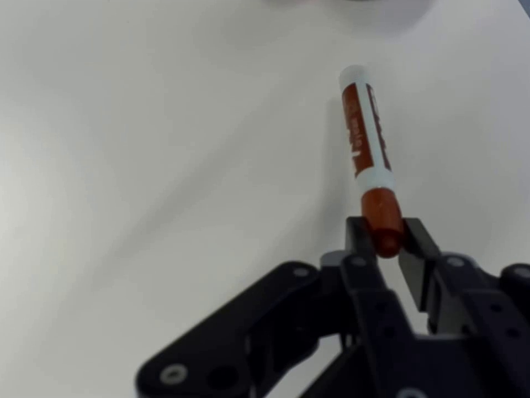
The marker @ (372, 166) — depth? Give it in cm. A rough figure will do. 19 centimetres
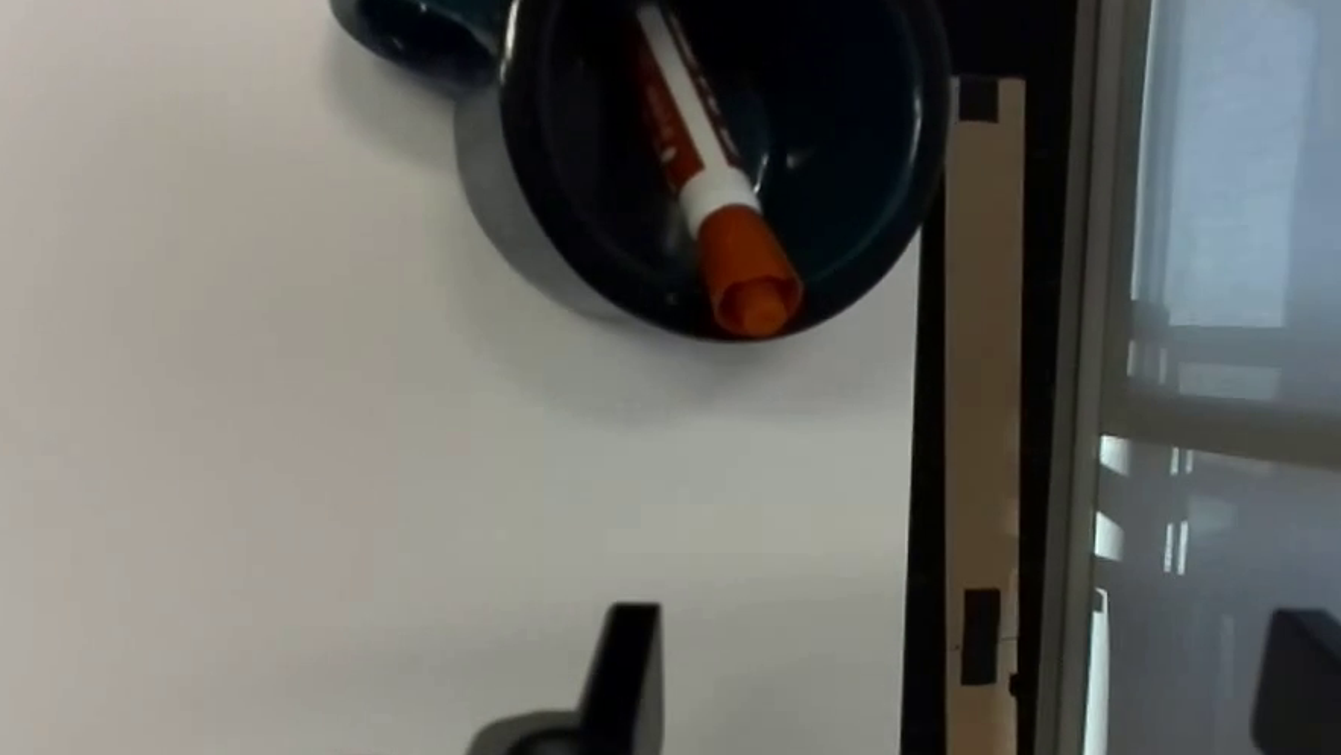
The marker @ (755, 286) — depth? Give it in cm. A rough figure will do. 23 centimetres
